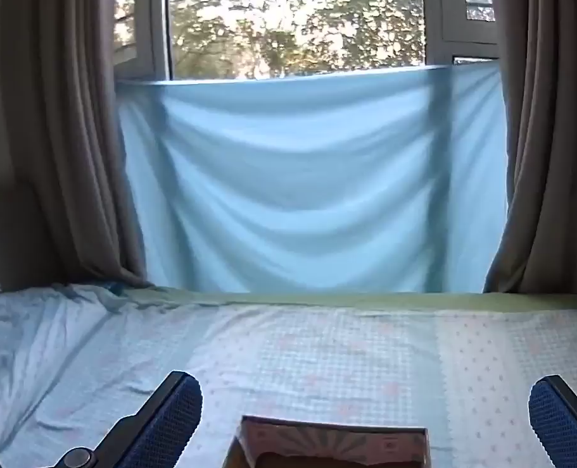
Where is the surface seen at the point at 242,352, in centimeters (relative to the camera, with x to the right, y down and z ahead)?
(-11.6, 28.0, 90.5)

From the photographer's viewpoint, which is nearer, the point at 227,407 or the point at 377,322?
the point at 227,407

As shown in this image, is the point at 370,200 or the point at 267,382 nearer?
the point at 267,382

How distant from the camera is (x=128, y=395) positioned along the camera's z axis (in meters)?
0.810

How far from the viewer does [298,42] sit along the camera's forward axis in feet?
3.563

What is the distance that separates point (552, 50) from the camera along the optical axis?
66.5 cm

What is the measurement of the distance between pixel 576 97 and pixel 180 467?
1157mm

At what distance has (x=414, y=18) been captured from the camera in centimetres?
97.3

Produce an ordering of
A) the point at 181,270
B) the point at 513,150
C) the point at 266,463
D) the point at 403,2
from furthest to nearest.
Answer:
the point at 181,270 → the point at 403,2 → the point at 513,150 → the point at 266,463

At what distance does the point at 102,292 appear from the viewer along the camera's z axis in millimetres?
1155

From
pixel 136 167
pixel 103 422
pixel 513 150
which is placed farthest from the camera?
pixel 136 167

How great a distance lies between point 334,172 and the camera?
1.169 meters

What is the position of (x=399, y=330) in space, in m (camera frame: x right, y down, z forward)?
(0.261, 0.230, 0.885)

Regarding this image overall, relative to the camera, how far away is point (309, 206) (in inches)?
48.42

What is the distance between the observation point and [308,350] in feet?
2.898

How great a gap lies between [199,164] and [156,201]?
0.785 feet

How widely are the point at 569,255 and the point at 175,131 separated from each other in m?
1.273

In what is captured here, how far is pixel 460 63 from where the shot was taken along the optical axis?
37.55 inches

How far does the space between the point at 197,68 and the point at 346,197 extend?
65.8 cm

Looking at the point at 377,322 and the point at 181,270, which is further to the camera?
the point at 181,270

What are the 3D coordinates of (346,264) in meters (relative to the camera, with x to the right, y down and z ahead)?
(0.189, 0.100, 1.275)

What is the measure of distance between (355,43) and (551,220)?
744 mm

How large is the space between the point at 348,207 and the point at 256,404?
67.5 centimetres
